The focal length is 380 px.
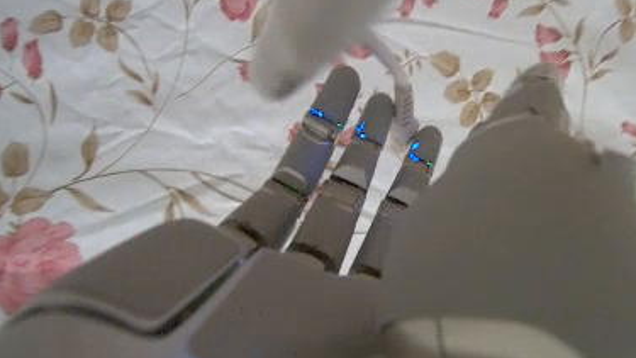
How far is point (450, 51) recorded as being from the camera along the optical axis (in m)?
0.273

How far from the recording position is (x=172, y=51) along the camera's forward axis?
298 millimetres

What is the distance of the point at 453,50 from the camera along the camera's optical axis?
27.2 centimetres

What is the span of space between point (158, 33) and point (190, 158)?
3.36 inches

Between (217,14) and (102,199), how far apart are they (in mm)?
149

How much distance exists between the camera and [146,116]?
0.991 feet

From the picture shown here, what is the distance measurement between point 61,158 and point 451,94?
28.7 centimetres

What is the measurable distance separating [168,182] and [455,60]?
0.228 m

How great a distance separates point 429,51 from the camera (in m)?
0.273

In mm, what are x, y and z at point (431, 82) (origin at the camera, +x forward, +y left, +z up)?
(274, -87, 67)

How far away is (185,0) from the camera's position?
0.295 metres

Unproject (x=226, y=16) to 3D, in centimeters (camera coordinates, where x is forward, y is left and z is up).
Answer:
(29.3, 6.3, 10.9)

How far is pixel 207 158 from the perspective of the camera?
0.297 metres

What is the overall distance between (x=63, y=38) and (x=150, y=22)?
6.1cm

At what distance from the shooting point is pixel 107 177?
305mm

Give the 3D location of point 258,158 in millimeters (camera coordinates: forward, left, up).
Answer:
(293, 41, 13)

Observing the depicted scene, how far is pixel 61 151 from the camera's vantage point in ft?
1.015

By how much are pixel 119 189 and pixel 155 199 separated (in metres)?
0.026
